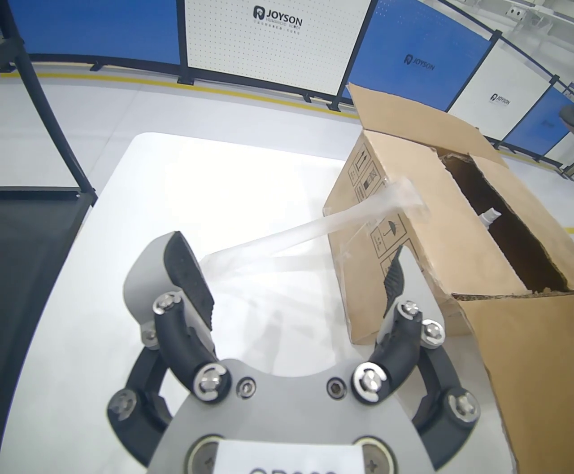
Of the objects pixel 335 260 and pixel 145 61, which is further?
pixel 145 61

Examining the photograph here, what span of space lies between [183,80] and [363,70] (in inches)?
67.34

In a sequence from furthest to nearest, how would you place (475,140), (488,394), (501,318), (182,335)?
(475,140) > (488,394) > (501,318) > (182,335)

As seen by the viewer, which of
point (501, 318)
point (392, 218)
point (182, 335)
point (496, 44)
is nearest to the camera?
point (182, 335)

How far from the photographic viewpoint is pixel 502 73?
83.57 inches

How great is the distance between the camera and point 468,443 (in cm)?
23.8

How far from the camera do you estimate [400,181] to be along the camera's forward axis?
20.8 centimetres

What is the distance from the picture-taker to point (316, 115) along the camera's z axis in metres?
2.111

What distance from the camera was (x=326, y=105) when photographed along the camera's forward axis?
228.6 centimetres

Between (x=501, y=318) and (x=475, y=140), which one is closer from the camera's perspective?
(x=501, y=318)

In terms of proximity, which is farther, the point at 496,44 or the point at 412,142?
the point at 496,44

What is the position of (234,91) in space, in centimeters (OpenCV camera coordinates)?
(-55.0, -139.2, 198.9)

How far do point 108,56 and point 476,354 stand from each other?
2.795 meters

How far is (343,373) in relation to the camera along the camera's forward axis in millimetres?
63

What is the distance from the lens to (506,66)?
6.764 feet

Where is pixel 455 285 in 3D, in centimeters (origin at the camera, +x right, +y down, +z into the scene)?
(12.8, 3.7, 16.3)

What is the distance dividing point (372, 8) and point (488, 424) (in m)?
2.618

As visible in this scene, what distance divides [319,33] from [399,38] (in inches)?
29.95

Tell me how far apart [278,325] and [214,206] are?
0.214 meters

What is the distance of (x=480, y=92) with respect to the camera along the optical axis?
2.308 meters

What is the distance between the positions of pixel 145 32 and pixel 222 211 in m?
2.224

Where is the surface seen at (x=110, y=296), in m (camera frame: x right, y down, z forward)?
(-0.211, 0.068, 0.239)

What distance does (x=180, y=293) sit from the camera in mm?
81
